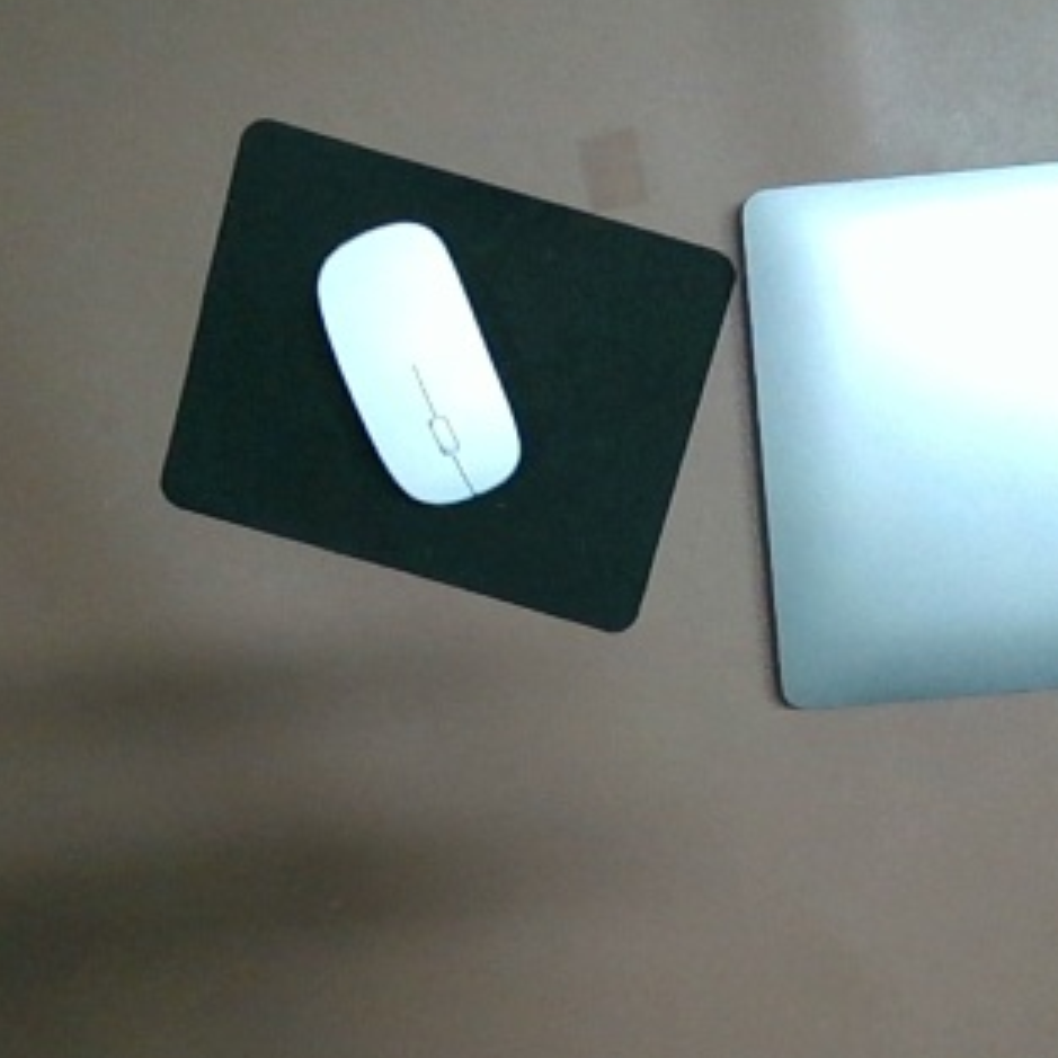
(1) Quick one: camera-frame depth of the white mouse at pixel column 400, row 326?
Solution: 51.2cm.
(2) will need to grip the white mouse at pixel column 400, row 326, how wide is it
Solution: 5.6cm.
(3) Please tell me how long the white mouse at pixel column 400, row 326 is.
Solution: 11.1cm.
